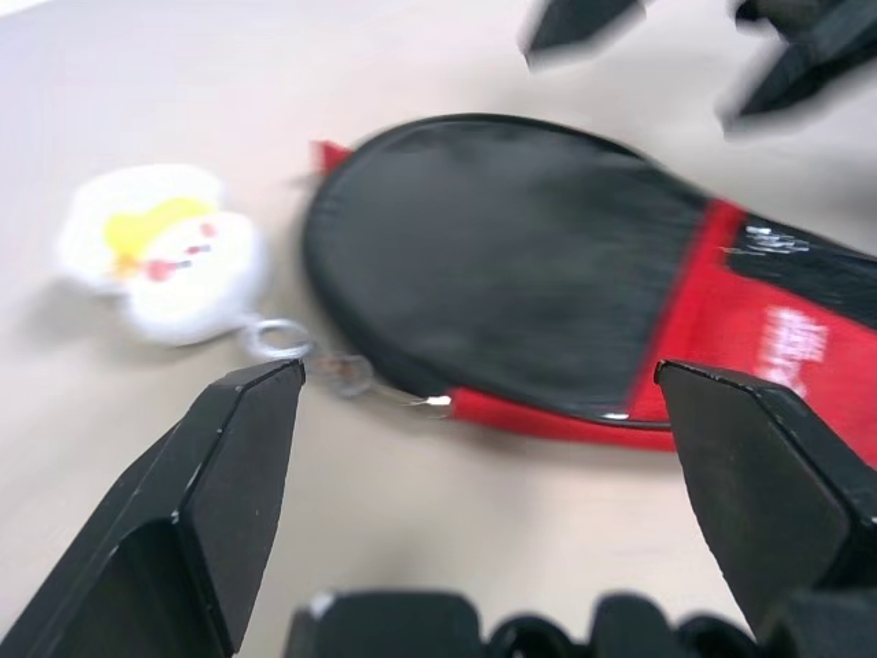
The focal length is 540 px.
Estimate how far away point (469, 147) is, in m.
0.260
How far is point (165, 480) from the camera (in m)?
0.062
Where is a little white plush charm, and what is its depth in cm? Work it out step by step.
Location: (151, 239)
Endpoints: (141, 335), (238, 214)
Apparent span = √((238 - 141)² + (335 - 214)²) = 155 px
Real span ≈ 5.5 cm
Distance = focal length × real span / apparent span = 540 × 5.5 / 155 = 19.2 cm
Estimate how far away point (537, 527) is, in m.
0.158
